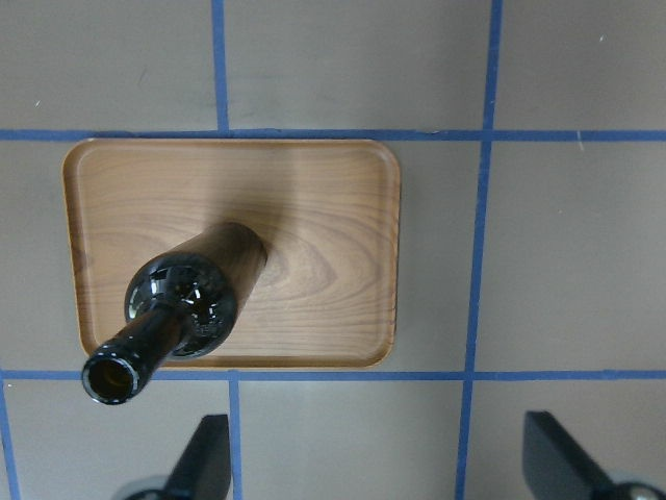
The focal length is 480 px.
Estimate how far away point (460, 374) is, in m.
0.496
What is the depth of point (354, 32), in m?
0.423
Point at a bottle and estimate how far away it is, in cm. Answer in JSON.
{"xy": [185, 297], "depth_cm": 28.8}
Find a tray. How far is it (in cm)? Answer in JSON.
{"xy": [319, 200], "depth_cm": 45.3}
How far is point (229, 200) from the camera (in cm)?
45.3
